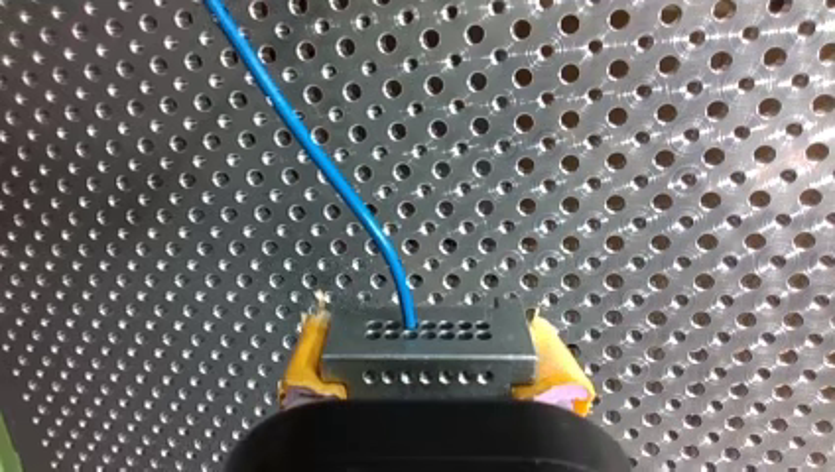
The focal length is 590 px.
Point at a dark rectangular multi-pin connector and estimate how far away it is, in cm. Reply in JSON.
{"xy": [430, 341], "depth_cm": 11.4}
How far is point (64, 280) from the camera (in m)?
0.369
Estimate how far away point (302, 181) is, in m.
0.306
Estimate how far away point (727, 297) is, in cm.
28.5
